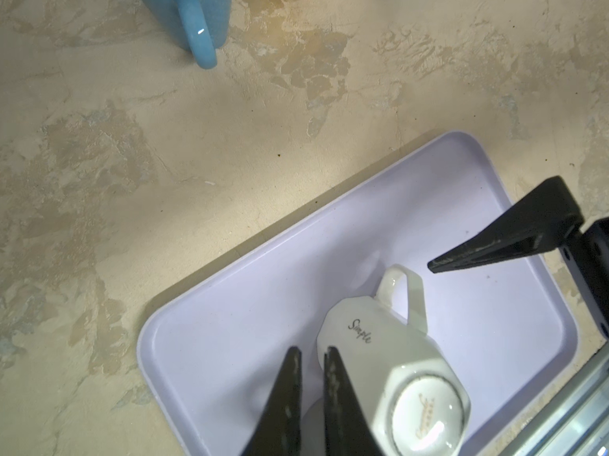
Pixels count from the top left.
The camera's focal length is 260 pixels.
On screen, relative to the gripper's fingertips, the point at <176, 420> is lower.
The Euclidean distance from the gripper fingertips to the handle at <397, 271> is 6.6 inches.
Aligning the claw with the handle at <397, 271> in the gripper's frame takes 2.9 inches right and 2.7 inches down.
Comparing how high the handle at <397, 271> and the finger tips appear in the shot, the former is higher.
